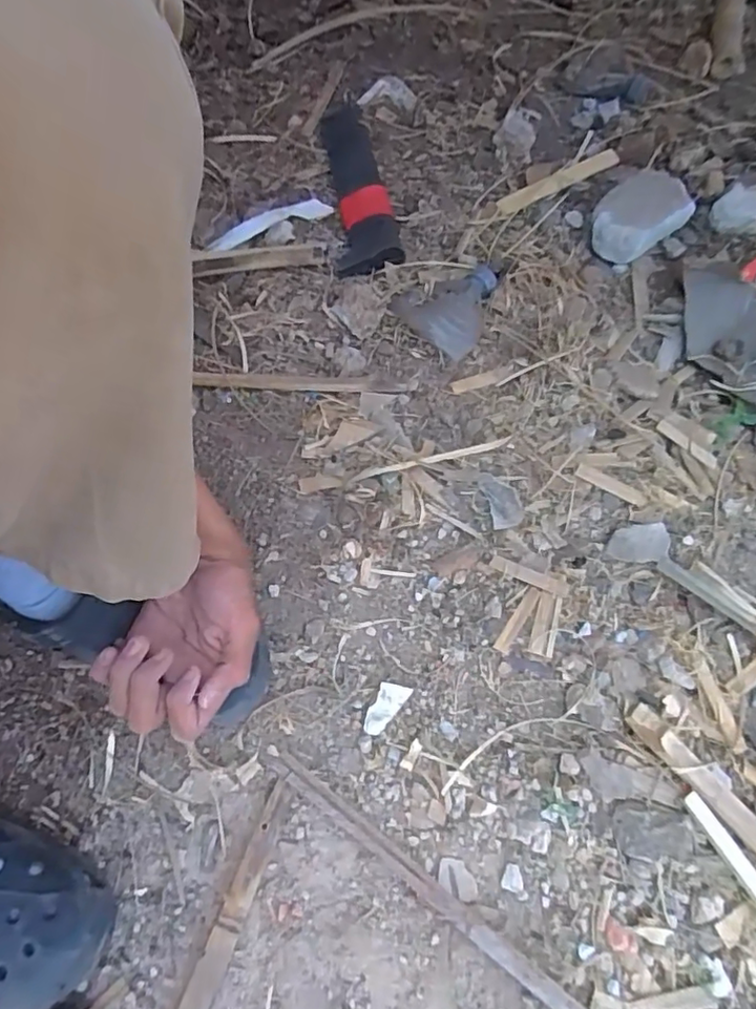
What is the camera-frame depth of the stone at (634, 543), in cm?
54.5
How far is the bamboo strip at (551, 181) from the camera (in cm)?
76.3
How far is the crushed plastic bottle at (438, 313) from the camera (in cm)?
66.7
